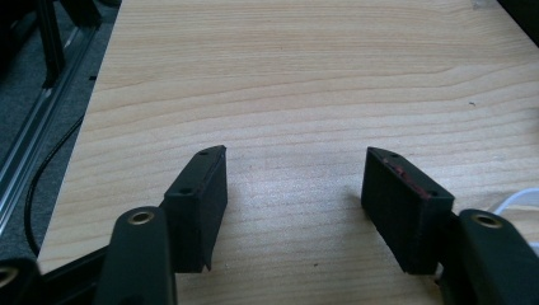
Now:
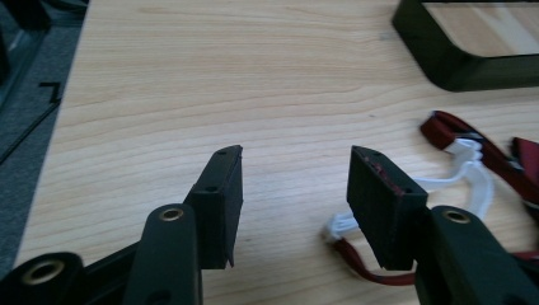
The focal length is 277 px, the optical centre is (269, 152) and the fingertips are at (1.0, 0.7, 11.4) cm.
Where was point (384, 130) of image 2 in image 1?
[492, 122]
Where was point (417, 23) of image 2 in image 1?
out of view
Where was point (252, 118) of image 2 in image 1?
[315, 105]
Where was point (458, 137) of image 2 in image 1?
out of view
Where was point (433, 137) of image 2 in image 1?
out of view
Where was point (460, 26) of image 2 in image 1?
out of view
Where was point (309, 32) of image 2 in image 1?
[381, 2]
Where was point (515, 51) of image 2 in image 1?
out of view
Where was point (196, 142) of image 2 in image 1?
[247, 133]
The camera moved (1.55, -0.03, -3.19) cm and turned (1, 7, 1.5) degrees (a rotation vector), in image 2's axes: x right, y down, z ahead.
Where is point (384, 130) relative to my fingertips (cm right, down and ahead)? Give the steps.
Match in image 1: (492, 122)
Lens distortion: small
Without the rotation = (492, 122) rotated by (-1, -7, -1.5) degrees = (440, 124)
Parallax in x = 440 - 384 = 56 px
Pixels from centre = 440 - 269 = 171 px
Depth = (focal length · move right - pixels from centre · move ahead) / parallax = (277 · 1.55 - 171 · (-3.19)) / 56 = (429.35 - (-545.49)) / 56 = 974.84 / 56 = 17.4 cm
Right of the camera = (x - centre x) · depth / focal length = (384 - 269) · 17.4 / 277 = 7.2 cm
Down from the camera = (y - centre y) · depth / focal length = (130 - 152) · 17.4 / 277 = -1.4 cm
Offset = (right, down, depth) - fingertips = (7.2, -1.4, 17.4) - (1.0, 0.7, 11.4) = (6.2, -2.1, 6.0) cm
Would the fingertips close on that exact spot? no
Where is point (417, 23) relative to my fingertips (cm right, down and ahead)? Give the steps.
Match in image 1: out of view, so can't triangulate
Depth by eye ≈ 20.4 cm
Right of the camera = (x - centre x) · depth / focal length = (417 - 269) · 20.4 / 277 = 10.9 cm
Down from the camera = (y - centre y) · depth / focal length = (23 - 152) · 20.4 / 277 = -9.5 cm
Offset = (right, down, depth) - fingertips = (10.9, -9.5, 20.4) - (1.0, 0.7, 11.4) = (9.9, -10.2, 9.0) cm
Would the fingertips close on that exact spot? no
